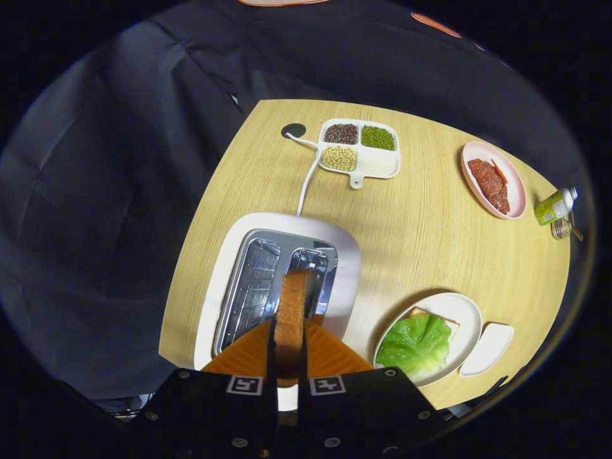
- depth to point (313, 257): 0.17 m
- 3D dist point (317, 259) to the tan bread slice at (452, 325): 0.28 m
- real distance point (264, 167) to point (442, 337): 0.48 m
